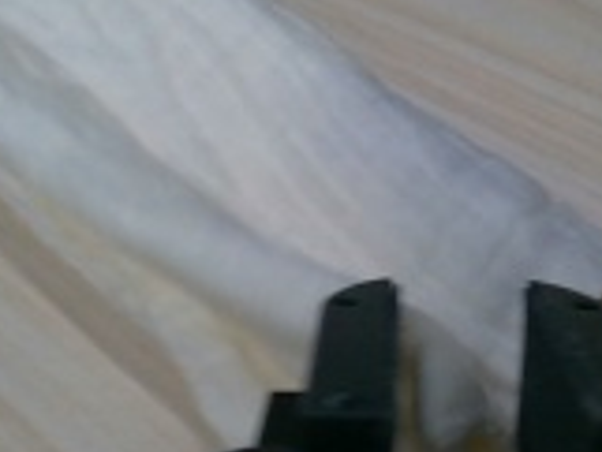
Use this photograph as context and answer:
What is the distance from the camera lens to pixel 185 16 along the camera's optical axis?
6.86 inches

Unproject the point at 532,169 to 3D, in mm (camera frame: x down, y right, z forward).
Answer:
(-11, 47, 160)

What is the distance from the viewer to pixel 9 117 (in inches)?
6.87

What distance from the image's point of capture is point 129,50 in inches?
6.89

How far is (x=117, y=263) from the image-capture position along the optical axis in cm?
15.2

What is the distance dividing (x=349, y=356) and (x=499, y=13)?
0.128 metres

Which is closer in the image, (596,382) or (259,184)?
(596,382)

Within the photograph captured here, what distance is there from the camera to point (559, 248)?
12.2 cm

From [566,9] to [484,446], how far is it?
0.393ft

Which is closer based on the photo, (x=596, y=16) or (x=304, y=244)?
(x=304, y=244)

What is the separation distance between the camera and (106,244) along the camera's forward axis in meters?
0.155

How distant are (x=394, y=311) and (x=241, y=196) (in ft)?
0.210

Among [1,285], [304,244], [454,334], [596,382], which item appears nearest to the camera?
[596,382]

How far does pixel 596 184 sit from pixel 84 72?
0.107 meters

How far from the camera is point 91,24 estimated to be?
0.180 meters

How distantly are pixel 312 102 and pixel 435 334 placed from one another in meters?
0.061

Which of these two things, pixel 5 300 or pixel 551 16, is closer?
pixel 5 300

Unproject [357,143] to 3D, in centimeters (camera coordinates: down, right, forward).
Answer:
(-1.5, 1.1, 14.7)

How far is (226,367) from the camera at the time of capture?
0.129m

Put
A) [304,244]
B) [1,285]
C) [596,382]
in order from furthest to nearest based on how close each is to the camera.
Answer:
[1,285]
[304,244]
[596,382]

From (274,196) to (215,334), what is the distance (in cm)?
2.8

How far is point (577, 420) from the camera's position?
0.073 meters

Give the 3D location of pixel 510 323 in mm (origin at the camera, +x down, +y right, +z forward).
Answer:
(14, 30, 112)
